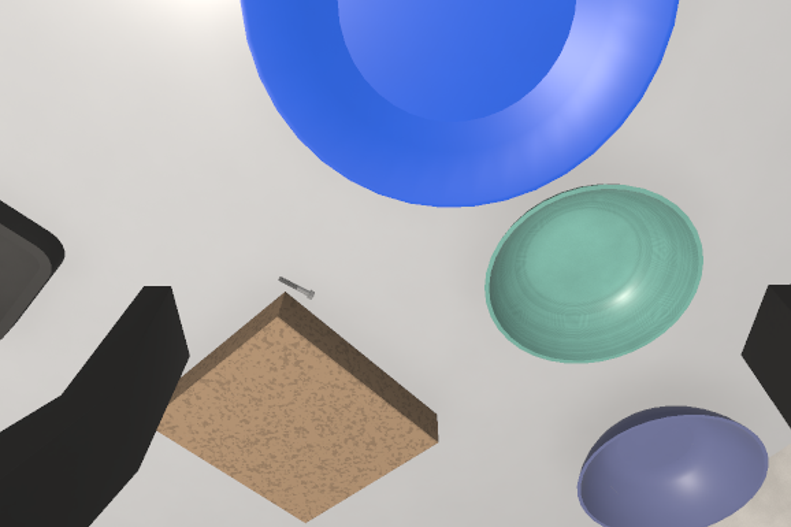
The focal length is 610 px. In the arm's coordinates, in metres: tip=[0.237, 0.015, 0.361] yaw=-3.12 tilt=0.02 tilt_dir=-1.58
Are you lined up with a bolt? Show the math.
Bolt: pixel (297, 288)
Going straight down, the gripper lands at: (428, 22)
Offset right in the image ~ -0.093 m
Offset up in the image ~ -0.183 m
Image right, in the arm's axes = (cos(yaw), sin(yaw)) = (cos(-3.12), sin(-3.12)) = (-1.000, -0.022)
Image up, in the arm's axes = (-sin(yaw), cos(yaw)) = (0.022, -1.000)
Move = offset right * image right + offset up * image up = -0.093 * (-1.000, -0.022) + (-0.183) * (0.022, -1.000) = (0.089, 0.185) m
Goal = tip + move = (0.237, 0.015) + (0.089, 0.185) = (0.326, 0.200) m
Distance to move = sqrt(0.089**2 + 0.185**2) = 0.205 m
Lined up (within 0.02 m)? 0.205 >= 0.02, so no
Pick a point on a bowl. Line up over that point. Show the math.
Bowl: pixel (593, 274)
Going straight down, the gripper lands at: (428, 22)
Offset right in the image ~ 0.120 m
Offset up in the image ~ -0.172 m
Image right, in the arm's axes = (cos(yaw), sin(yaw)) = (cos(-3.12), sin(-3.12)) = (-1.000, -0.022)
Image up, in the arm's axes = (-sin(yaw), cos(yaw)) = (0.022, -1.000)
Move = offset right * image right + offset up * image up = 0.120 * (-1.000, -0.022) + (-0.172) * (0.022, -1.000) = (-0.124, 0.169) m
Goal = tip + move = (0.237, 0.015) + (-0.124, 0.169) = (0.113, 0.184) m
Distance to move = sqrt((-0.124)**2 + 0.169**2) = 0.210 m
Lined up before moving (within 0.02 m)? 0.210 >= 0.02, so no
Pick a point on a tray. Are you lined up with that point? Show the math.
Tray: pixel (6, 263)
Going straight down, the gripper lands at: (428, 22)
Offset right in the image ~ -0.300 m
Offset up in the image ~ -0.163 m
Image right, in the arm's axes = (cos(yaw), sin(yaw)) = (cos(-3.12), sin(-3.12)) = (-1.000, -0.022)
Image up, in the arm's axes = (-sin(yaw), cos(yaw)) = (0.022, -1.000)
Move = offset right * image right + offset up * image up = -0.300 * (-1.000, -0.022) + (-0.163) * (0.022, -1.000) = (0.296, 0.170) m
Goal = tip + move = (0.237, 0.015) + (0.296, 0.170) = (0.533, 0.185) m
Distance to move = sqrt(0.296**2 + 0.170**2) = 0.341 m
Lined up (within 0.02 m)? 0.341 >= 0.02, so no
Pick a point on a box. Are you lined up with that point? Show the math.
Box: pixel (296, 412)
Going straight down, the gripper lands at: (428, 22)
Offset right in the image ~ -0.099 m
Offset up in the image ~ -0.281 m
Image right, in the arm's axes = (cos(yaw), sin(yaw)) = (cos(-3.12), sin(-3.12)) = (-1.000, -0.022)
Image up, in the arm's axes = (-sin(yaw), cos(yaw)) = (0.022, -1.000)
Move = offset right * image right + offset up * image up = -0.099 * (-1.000, -0.022) + (-0.281) * (0.022, -1.000) = (0.093, 0.283) m
Goal = tip + move = (0.237, 0.015) + (0.093, 0.283) = (0.330, 0.298) m
Distance to move = sqrt(0.093**2 + 0.283**2) = 0.298 m
Lined up (within 0.02 m)? 0.298 >= 0.02, so no
